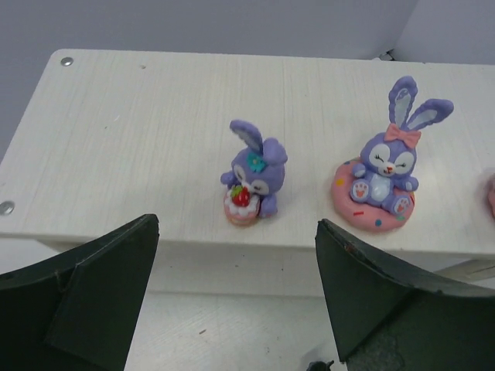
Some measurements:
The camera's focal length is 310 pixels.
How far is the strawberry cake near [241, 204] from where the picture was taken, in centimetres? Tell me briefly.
The camera is separated from the strawberry cake near [241, 204] by 20.9 cm.
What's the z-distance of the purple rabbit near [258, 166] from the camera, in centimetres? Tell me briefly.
Looking through the camera, the purple rabbit near [258, 166] is about 18.6 cm away.
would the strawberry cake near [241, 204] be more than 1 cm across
yep
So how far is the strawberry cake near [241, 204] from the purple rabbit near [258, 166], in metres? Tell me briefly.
distance from the strawberry cake near [241, 204] to the purple rabbit near [258, 166] is roughly 0.035 m
